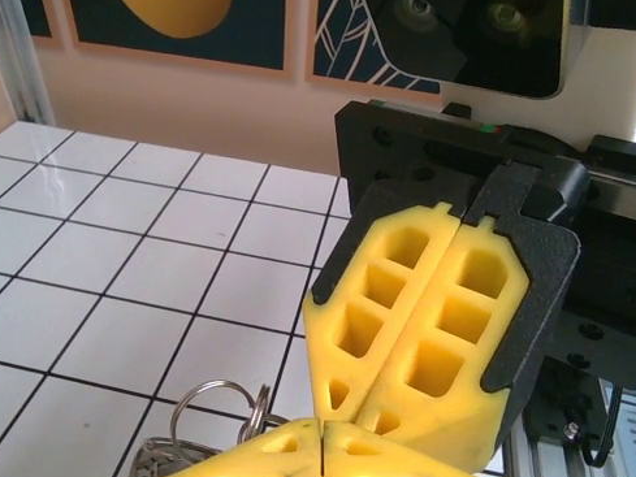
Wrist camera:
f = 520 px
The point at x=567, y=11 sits 9 centimeters from the camera.
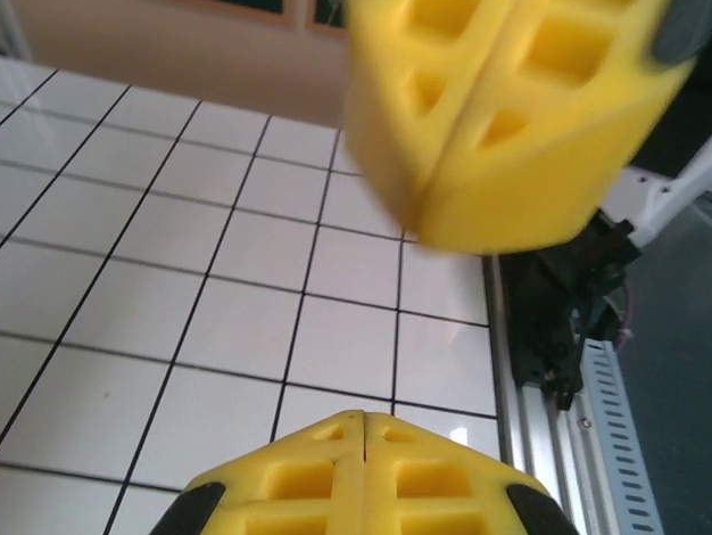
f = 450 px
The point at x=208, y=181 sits 54 centimeters from the camera.
